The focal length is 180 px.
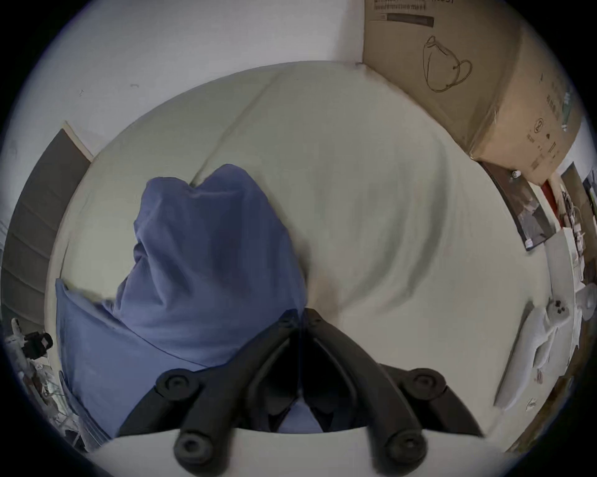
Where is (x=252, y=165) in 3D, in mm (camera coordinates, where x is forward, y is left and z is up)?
(169, 47, 76)

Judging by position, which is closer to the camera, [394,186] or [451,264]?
[451,264]

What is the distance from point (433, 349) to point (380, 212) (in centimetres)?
11.8

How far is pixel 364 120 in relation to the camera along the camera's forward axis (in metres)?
0.20

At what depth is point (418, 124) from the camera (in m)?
0.20

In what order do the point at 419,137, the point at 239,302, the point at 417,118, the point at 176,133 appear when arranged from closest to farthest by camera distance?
the point at 239,302 < the point at 419,137 < the point at 417,118 < the point at 176,133

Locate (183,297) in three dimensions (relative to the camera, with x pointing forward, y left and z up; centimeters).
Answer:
(13.4, 10.4, -5.3)

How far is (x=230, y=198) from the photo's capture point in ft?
0.51

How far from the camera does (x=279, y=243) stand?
5.48 inches

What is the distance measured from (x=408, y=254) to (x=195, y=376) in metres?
0.15

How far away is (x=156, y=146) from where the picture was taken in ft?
0.77

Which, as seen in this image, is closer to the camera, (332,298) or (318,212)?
(332,298)

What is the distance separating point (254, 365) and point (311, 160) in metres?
0.17

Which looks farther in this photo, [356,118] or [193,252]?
[356,118]

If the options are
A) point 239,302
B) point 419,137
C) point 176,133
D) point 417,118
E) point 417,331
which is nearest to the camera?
point 417,331

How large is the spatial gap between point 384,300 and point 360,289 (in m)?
0.02

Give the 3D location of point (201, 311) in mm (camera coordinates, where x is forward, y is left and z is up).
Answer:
(131, 85, -63)

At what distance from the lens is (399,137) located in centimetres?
17.8

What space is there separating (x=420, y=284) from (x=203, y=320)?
0.18 metres

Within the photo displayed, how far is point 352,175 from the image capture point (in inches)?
6.00

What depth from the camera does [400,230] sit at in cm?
12.7

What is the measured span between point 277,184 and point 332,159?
6.2 centimetres

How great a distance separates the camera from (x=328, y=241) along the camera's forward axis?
0.420 feet
